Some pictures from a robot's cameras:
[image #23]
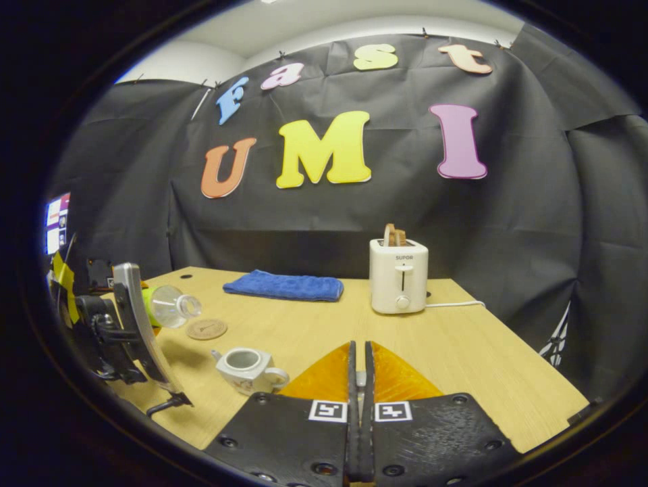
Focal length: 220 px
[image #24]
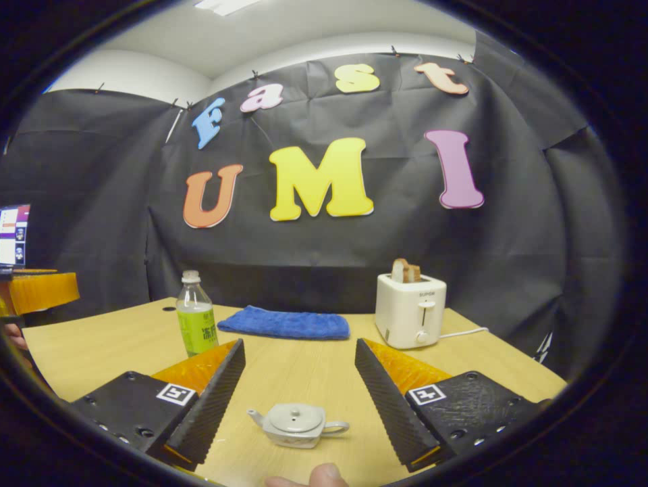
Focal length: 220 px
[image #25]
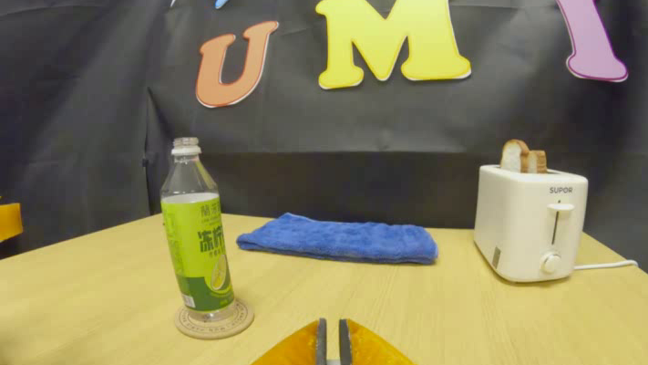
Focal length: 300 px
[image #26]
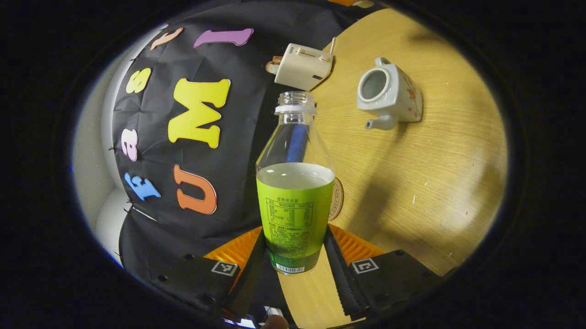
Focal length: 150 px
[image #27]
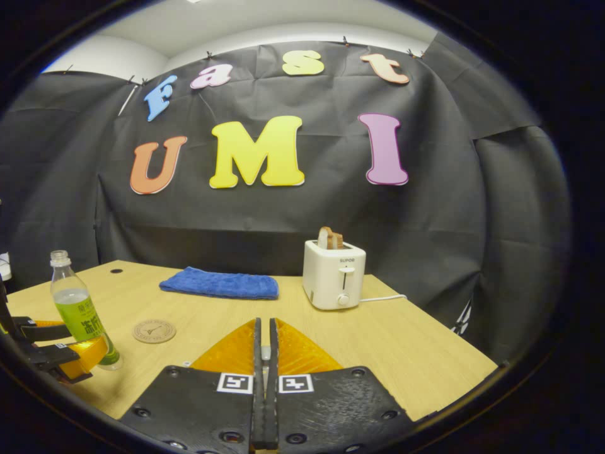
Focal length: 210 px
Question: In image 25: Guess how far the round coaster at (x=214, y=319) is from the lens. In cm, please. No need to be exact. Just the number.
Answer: 26

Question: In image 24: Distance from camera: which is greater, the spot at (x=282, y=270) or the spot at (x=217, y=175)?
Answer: spot at (x=217, y=175)

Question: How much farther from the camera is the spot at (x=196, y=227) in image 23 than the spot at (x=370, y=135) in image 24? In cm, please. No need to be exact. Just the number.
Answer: 26

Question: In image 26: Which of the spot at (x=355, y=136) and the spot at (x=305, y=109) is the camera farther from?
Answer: spot at (x=355, y=136)

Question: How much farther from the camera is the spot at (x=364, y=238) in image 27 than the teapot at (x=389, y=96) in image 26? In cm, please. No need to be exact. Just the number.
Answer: 60

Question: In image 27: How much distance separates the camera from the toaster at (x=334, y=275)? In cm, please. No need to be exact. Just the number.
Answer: 45

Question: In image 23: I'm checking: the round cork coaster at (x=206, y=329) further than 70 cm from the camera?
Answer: nope

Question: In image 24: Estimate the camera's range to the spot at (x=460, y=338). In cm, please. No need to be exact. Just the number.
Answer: 41

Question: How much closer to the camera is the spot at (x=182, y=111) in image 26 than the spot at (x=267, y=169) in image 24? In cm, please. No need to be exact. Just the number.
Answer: 31

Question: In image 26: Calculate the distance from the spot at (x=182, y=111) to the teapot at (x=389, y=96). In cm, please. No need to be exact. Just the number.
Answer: 69

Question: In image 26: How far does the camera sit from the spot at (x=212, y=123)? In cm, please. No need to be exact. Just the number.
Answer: 50

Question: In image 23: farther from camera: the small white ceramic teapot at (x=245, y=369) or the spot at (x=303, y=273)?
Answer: spot at (x=303, y=273)

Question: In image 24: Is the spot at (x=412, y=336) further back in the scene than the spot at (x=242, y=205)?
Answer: nope

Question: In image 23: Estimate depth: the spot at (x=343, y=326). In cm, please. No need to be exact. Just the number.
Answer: 41

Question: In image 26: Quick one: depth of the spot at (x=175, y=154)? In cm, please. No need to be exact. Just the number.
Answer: 52

